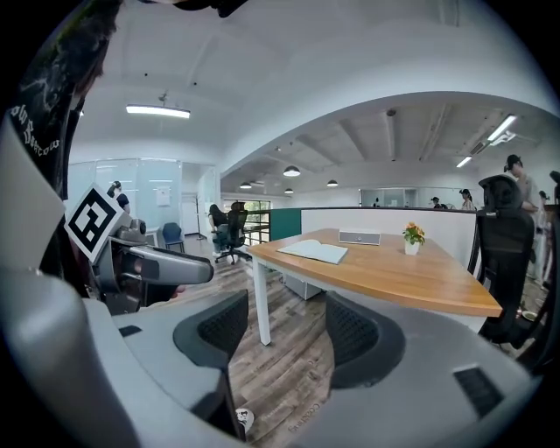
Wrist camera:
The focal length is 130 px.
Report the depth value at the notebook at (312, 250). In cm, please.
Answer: That's 62.9 cm.
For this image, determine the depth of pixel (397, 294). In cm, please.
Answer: Roughly 25.6 cm.
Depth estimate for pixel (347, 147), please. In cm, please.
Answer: I'd estimate 433.0 cm.
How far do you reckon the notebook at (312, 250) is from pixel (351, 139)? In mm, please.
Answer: They're about 5049 mm apart.
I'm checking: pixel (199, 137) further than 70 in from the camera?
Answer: Yes
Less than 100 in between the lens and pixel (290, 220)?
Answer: Yes
